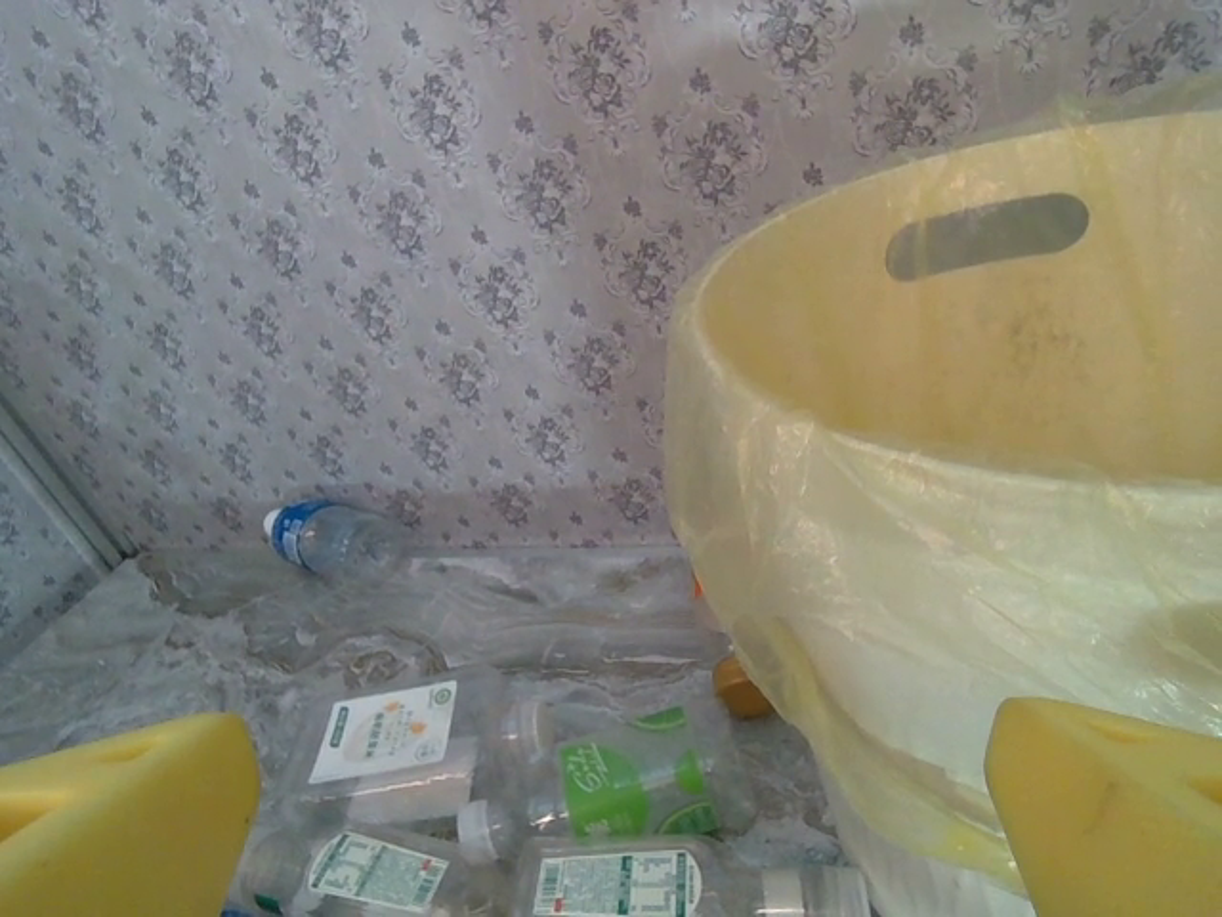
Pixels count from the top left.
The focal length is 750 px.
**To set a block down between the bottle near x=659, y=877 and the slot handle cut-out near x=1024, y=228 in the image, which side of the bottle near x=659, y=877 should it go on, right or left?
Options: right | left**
right

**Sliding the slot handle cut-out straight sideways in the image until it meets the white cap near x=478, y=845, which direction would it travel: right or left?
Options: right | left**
left

